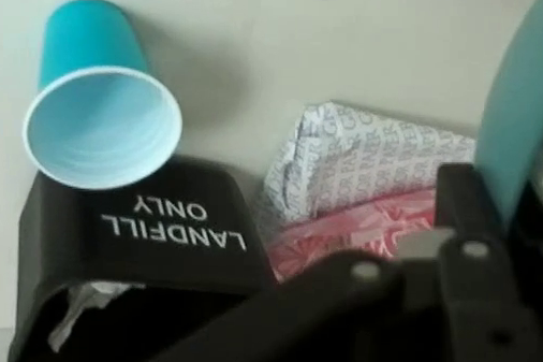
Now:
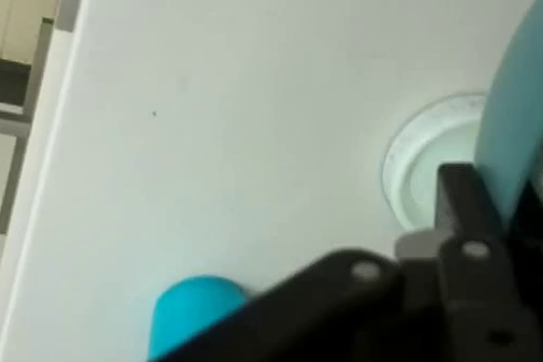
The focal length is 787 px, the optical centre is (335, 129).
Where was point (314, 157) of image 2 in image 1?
out of view
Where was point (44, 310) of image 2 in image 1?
out of view
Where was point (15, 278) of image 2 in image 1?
out of view
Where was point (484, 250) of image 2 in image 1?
on the gripper
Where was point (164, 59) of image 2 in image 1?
out of view
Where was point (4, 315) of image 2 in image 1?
out of view
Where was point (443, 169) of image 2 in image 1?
on the gripper
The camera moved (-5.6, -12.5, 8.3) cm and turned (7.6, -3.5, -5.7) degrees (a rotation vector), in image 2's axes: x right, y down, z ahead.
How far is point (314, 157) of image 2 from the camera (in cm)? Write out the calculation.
Match in image 1: out of view, so can't triangulate
Estimated depth ≈ 47.2 cm
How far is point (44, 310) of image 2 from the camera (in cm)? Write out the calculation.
Match in image 1: out of view, so can't triangulate
Estimated depth ≈ 49.2 cm
